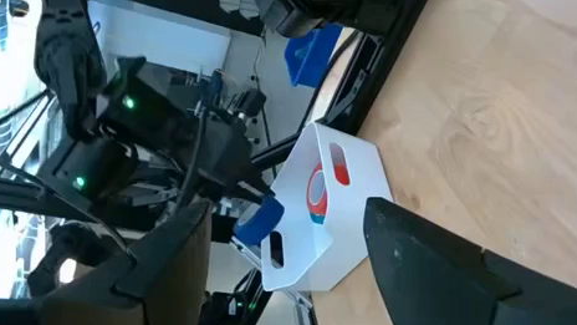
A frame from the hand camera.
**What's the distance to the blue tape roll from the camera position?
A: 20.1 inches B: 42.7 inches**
A

